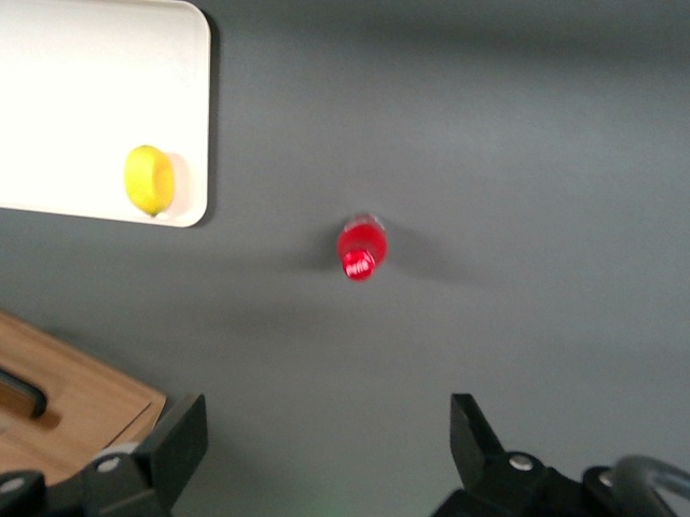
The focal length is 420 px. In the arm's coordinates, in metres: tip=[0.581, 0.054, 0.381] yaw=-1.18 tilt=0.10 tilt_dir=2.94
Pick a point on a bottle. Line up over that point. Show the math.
Bottle: at (362, 242)
Spot straight below the gripper: (352, 271)
Offset right in the image ≈ 0.007 m
Offset up in the image ≈ 0.020 m
Image right, in the arm's axes = (cos(yaw), sin(yaw)) = (cos(-1.18), sin(-1.18)) = (0.381, -0.925)
Image up, in the arm's axes = (-sin(yaw), cos(yaw)) = (0.925, 0.381)
Move = offset right × image right + offset up × image up = 0.007 × (0.381, -0.925) + 0.020 × (0.925, 0.381) = (0.021, 0.001) m
Goal = tip + move = (0.581, 0.054) + (0.021, 0.001) = (0.602, 0.055) m
Length of the move = √(0.021² + 0.001²) = 0.021 m
Lined up to begin with (within 0.02 m)? 0.021 ≥ 0.02, so no
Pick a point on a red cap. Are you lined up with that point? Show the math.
Red cap: at (358, 263)
Spot straight below the gripper: (352, 271)
Offset right in the image ≈ 0.004 m
Offset up in the image ≈ 0.008 m
Image right, in the arm's axes = (cos(yaw), sin(yaw)) = (cos(-1.18), sin(-1.18)) = (0.381, -0.925)
Image up, in the arm's axes = (-sin(yaw), cos(yaw)) = (0.925, 0.381)
Move = offset right × image right + offset up × image up = 0.004 × (0.381, -0.925) + 0.008 × (0.925, 0.381) = (0.009, -0.001) m
Goal = tip + move = (0.581, 0.054) + (0.009, -0.001) = (0.590, 0.053) m
Length of the move = √(0.009² + (-0.001)²) = 0.009 m
Lined up (within 0.02 m)? 0.009 < 0.02, so yes
